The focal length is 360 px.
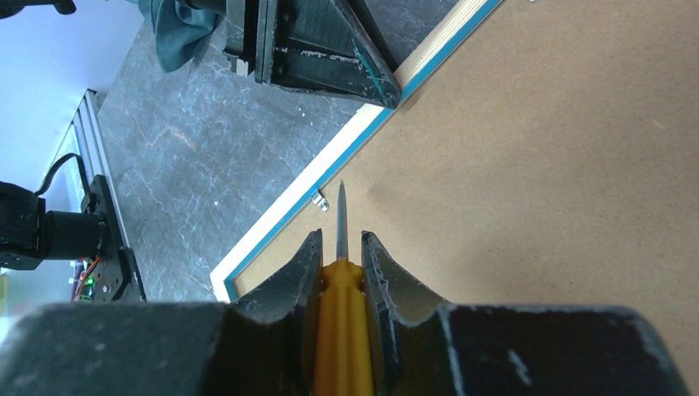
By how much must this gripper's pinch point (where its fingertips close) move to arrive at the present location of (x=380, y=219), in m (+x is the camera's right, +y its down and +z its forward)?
(0.023, -0.004, 0.080)

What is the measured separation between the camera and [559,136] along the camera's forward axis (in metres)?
0.175

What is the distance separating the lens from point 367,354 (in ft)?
0.312

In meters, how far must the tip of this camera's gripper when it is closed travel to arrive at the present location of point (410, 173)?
0.089

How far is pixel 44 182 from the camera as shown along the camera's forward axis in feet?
1.482

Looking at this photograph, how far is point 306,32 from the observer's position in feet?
0.652

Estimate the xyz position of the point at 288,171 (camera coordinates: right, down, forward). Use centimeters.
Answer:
(-4.9, -2.4, 29.9)

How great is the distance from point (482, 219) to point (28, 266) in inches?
19.99

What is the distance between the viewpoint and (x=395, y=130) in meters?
0.233

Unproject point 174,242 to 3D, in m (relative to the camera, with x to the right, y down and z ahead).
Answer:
(-0.191, 0.048, 0.391)

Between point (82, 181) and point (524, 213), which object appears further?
point (82, 181)

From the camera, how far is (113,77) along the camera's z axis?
0.645m

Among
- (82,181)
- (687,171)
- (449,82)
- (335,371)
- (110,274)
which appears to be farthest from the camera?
(82,181)

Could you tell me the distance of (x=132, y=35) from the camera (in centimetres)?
61.2

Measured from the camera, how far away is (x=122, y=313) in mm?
33

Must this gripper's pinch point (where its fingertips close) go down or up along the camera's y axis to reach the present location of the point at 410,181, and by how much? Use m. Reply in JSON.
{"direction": "up", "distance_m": 0.028}

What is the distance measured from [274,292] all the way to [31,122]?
2.604 ft

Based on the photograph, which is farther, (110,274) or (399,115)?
(110,274)

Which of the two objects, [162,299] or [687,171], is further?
[162,299]

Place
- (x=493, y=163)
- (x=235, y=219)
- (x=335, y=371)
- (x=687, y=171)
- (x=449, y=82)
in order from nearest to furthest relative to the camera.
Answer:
(x=335, y=371), (x=687, y=171), (x=493, y=163), (x=449, y=82), (x=235, y=219)

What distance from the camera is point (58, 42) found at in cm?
56.9

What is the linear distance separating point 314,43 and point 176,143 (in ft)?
0.936

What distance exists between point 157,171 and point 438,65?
36.6 cm

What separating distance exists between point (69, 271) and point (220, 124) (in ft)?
1.331

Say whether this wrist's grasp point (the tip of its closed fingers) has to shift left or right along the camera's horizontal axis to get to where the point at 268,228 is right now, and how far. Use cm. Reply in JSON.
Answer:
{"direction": "left", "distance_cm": 6.1}

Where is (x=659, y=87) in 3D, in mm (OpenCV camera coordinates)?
(136, -49, 155)

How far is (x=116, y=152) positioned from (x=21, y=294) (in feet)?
1.381
